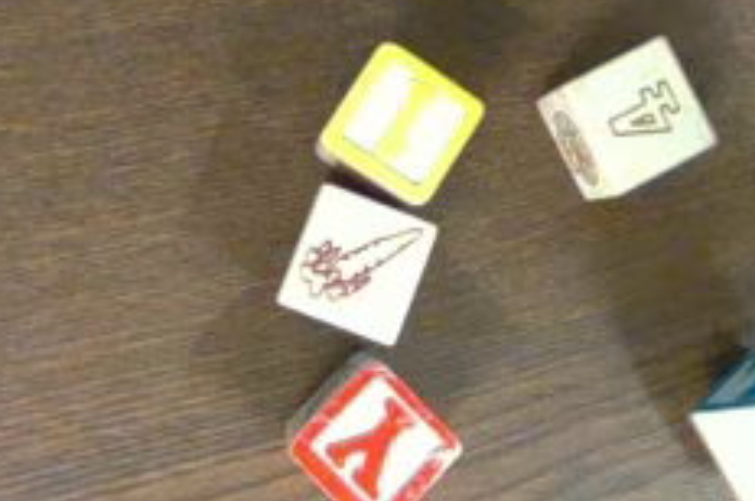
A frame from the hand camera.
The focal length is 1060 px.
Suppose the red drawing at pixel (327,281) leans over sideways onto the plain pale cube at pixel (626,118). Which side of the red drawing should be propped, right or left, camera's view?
Right

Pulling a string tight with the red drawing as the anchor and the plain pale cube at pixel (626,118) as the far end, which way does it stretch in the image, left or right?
Right

